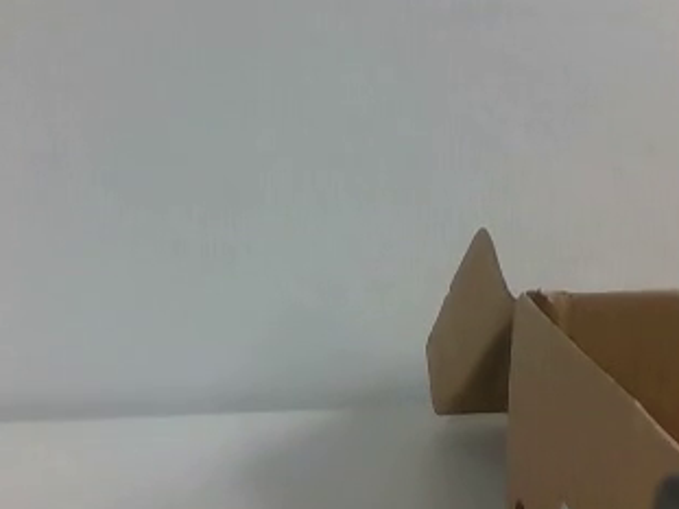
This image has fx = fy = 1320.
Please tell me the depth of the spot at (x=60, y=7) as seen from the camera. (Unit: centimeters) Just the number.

71.9

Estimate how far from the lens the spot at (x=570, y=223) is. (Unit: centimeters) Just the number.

79.6

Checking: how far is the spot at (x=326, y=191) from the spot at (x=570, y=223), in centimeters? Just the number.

14.7

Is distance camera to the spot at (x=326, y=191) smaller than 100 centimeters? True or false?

true

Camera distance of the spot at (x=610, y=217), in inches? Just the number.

31.4

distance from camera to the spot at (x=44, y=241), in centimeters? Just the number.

75.5

